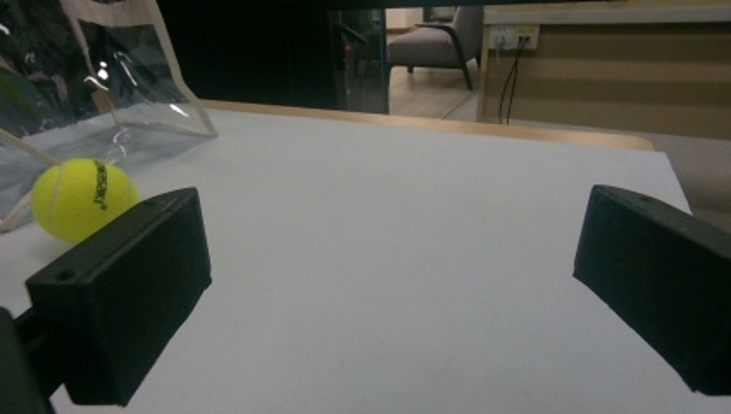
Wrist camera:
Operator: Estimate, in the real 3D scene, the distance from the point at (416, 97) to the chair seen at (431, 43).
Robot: 0.426 m.
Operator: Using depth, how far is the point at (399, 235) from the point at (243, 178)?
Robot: 0.189 m.
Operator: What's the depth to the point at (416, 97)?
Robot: 3.045 m.
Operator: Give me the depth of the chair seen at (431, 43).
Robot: 2.964 m.
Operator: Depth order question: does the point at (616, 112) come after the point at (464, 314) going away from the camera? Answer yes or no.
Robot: Yes.
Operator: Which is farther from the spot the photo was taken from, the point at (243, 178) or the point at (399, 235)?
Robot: The point at (243, 178).
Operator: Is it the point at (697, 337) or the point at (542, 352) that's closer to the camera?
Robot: The point at (697, 337).
